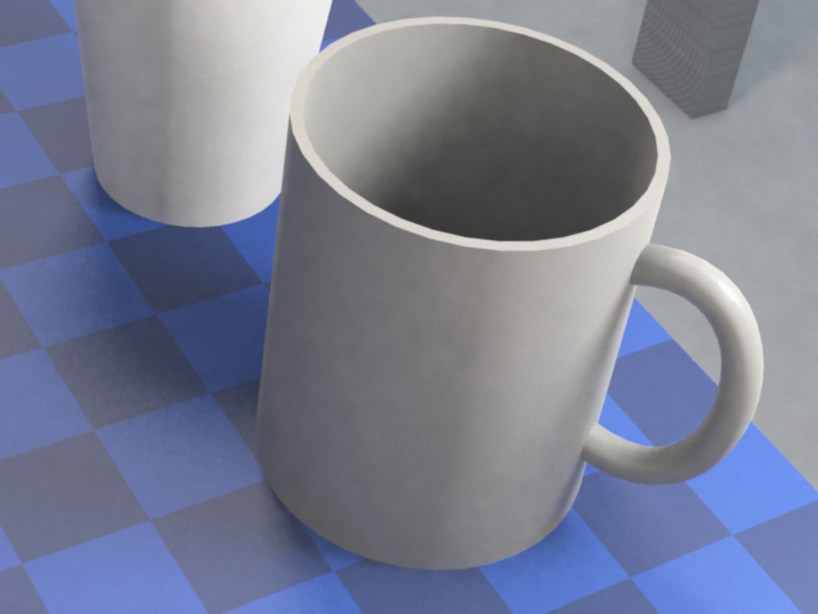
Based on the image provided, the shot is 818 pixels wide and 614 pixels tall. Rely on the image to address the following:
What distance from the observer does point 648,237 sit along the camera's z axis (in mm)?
432

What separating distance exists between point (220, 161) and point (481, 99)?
96 millimetres

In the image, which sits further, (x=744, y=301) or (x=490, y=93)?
(x=490, y=93)

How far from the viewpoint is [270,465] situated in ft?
1.58

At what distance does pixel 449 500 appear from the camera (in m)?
0.45

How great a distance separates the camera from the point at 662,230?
2.04 metres

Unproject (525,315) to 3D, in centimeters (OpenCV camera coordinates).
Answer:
(2.6, 0.2, 41.4)

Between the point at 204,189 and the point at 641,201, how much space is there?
170 millimetres

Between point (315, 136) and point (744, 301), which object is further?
point (315, 136)

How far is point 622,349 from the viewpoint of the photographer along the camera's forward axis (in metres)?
0.54

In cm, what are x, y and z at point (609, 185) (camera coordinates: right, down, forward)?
(5.1, -3.1, 46.7)

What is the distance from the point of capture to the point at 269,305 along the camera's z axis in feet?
1.52

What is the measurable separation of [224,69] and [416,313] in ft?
0.43

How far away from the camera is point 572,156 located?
47.6 centimetres

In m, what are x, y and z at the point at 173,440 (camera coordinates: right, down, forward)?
(-0.063, 0.036, 0.491)

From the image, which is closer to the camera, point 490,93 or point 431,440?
point 431,440

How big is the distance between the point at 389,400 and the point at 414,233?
0.05m

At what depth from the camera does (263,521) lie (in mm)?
475

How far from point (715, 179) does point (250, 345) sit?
1.65 m

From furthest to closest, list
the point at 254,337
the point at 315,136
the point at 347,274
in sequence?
the point at 254,337 → the point at 315,136 → the point at 347,274

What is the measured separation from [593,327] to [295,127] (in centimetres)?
8.3

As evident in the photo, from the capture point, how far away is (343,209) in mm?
407

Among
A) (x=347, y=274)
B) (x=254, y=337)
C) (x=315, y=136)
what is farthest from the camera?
(x=254, y=337)
